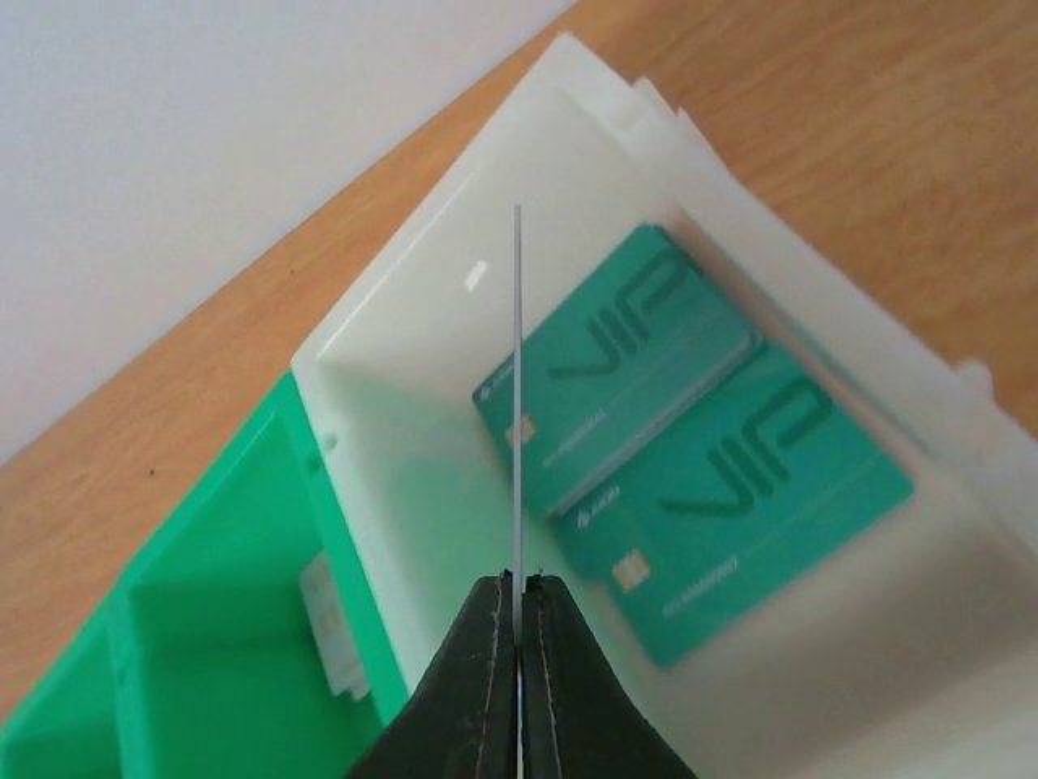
Exceeds 0.039 m in width: the teal credit card seen at x=763, y=479? Answer: Yes.
Roughly how long would you say the teal credit card seen at x=763, y=479 is? Answer: 0.084 m.
How far away from the viewer does the teal credit card seen at x=763, y=479 sit? Answer: 0.172 m.
